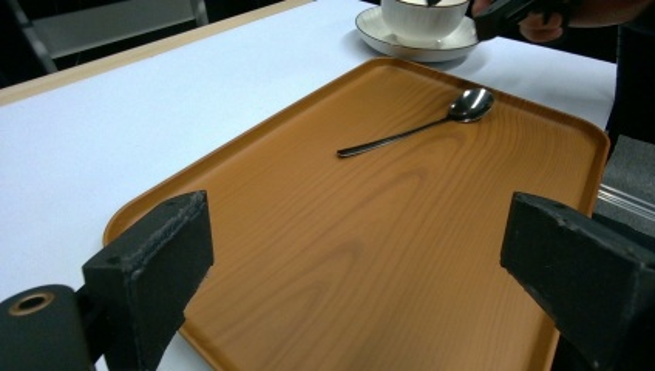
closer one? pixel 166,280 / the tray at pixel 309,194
Pixel 166,280, I think.
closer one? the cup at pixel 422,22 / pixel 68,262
Pixel 68,262, I think.
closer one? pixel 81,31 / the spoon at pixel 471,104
The spoon at pixel 471,104, I think.
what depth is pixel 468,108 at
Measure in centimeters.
Estimated at 34.4cm.
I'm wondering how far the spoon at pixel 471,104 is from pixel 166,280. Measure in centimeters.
34.7cm
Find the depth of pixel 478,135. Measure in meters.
The depth is 0.332m.
